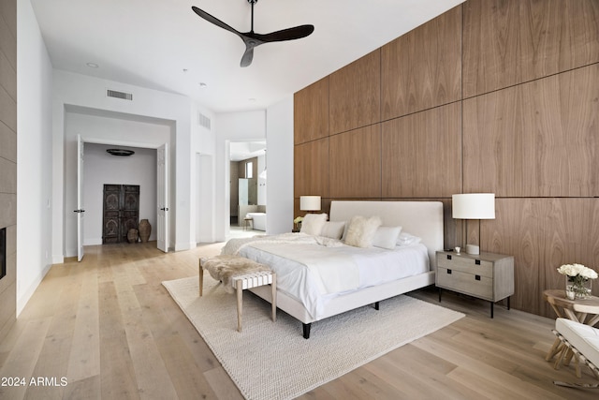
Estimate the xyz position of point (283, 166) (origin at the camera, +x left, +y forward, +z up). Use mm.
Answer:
(372, 6574, 766)

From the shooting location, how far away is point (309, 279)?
2477 mm

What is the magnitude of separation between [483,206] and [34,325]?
14.8ft

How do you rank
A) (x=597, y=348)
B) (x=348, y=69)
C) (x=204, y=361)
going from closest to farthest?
(x=597, y=348) < (x=204, y=361) < (x=348, y=69)

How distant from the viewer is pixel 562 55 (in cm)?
271

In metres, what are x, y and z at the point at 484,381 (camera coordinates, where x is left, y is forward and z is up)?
(-1.21, 1.89, -1.19)

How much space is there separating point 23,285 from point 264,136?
5.37 meters

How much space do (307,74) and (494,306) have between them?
15.0ft

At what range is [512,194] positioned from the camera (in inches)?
120

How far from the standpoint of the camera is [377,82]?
448cm

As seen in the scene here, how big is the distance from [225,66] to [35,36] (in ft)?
8.21

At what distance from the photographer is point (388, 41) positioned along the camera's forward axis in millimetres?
4273

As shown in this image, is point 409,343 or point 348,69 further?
point 348,69

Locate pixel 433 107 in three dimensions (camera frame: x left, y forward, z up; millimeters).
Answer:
(-1758, 3785, 1213)

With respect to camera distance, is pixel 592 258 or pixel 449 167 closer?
pixel 592 258

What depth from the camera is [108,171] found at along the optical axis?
7.59 meters

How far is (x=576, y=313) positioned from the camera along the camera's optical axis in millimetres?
2346

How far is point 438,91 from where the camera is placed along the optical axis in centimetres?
373

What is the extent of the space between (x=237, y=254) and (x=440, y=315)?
2348mm

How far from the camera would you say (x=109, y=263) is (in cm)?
524

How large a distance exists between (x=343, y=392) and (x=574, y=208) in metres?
2.67

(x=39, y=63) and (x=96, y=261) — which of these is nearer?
(x=39, y=63)

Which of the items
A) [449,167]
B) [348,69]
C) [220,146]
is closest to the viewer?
[449,167]
